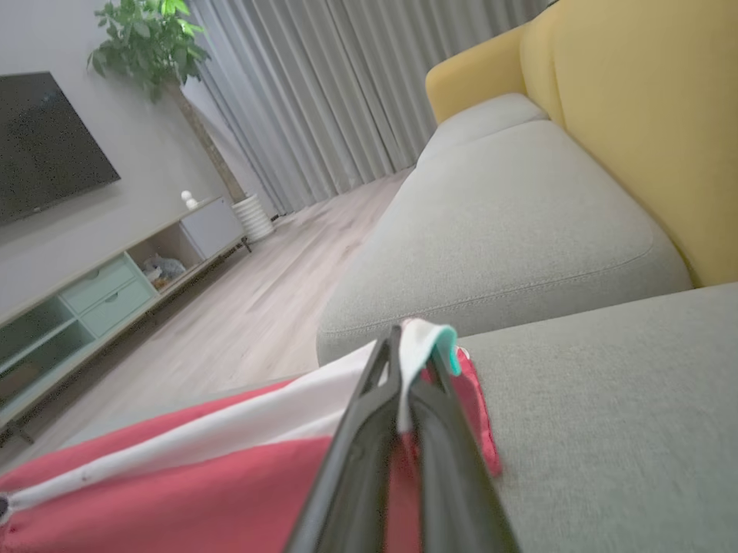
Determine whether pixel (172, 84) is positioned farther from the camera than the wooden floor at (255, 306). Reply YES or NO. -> YES.
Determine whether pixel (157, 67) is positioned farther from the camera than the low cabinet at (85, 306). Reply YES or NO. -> YES.
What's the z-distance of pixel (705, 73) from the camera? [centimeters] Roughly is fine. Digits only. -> 35
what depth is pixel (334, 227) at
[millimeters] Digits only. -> 2721
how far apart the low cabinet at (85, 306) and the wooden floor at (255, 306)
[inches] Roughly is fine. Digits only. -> 34
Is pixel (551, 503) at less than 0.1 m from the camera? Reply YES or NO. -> NO.
